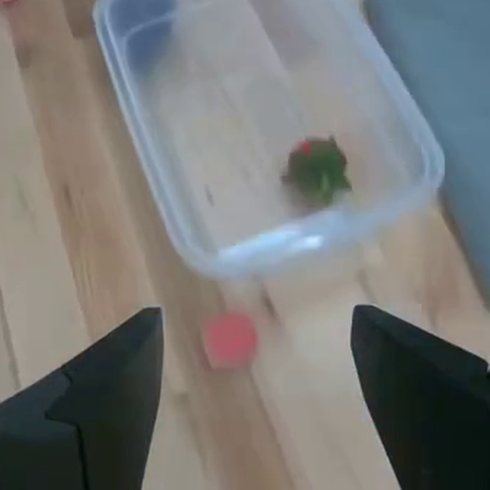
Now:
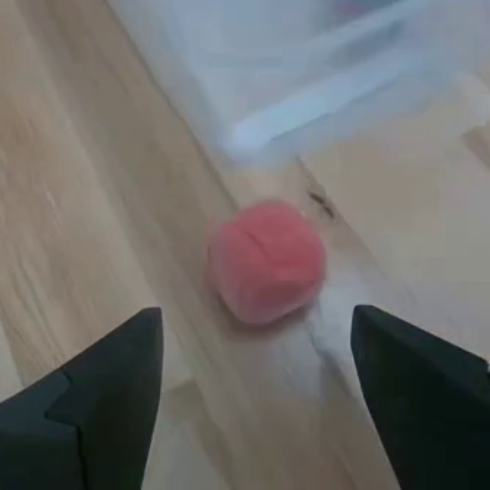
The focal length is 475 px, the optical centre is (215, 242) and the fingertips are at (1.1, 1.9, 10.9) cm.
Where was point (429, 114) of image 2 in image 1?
[339, 257]
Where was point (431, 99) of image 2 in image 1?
[342, 248]
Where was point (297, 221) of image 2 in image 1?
[246, 325]
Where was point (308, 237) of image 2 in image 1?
[252, 333]
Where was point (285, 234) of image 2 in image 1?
[238, 332]
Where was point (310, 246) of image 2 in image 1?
[253, 337]
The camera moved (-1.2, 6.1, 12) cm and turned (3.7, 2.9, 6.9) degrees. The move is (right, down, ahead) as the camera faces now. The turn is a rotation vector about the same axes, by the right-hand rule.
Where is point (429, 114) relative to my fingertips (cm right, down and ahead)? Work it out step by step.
Match in image 1: (339, 257)
Lens distortion: small
Corrected for the turn = (339, 257) rotated by (-3.7, -2.9, -6.9) degrees = (317, 274)
Shift in y = 274 - 114 = 160 px
Pixels from centre = 274 - 242 = 32 px
Depth = (focal length · move down - pixels from centre · move ahead) / shift = (475 · 6.1 - 32 · 12) / 160 = (2897.5 - 384) / 160 = 2513.5 / 160 = 15.7 cm
Right of the camera = (x - centre x) · depth / focal length = (429 - 215) · 15.7 / 475 = 7.1 cm
Down from the camera = (y - centre y) · depth / focal length = (114 - 242) · 15.7 / 475 = -4.2 cm
From the fingertips = (right, down, depth) - fingertips = (7.1, -4.2, 15.7) - (1.1, 1.9, 10.9) = (6.0, -6.1, 4.8) cm
Would closing now pinch that exact spot? no
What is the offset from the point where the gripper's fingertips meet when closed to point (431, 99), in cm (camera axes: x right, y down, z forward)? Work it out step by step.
Match in image 1: (342, 248)
Lens distortion: small
Corrected for the turn = (342, 248) rotated by (-3.7, -2.9, -6.9) degrees = (318, 265)
Shift in y = 265 - 99 = 166 px
Pixels from centre = 265 - 242 = 23 px
Depth = (focal length · move down - pixels from centre · move ahead) / shift = (475 · 6.1 - 23 · 12) / 166 = (2897.5 - 276) / 166 = 2621.5 / 166 = 15.8 cm
Right of the camera = (x - centre x) · depth / focal length = (431 - 215) · 15.8 / 475 = 7.2 cm
Down from the camera = (y - centre y) · depth / focal length = (99 - 242) · 15.8 / 475 = -4.8 cm
From the fingertips = (right, down, depth) - fingertips = (7.2, -4.8, 15.8) - (1.1, 1.9, 10.9) = (6.1, -6.7, 4.9) cm
Would closing now pinch that exact spot? no
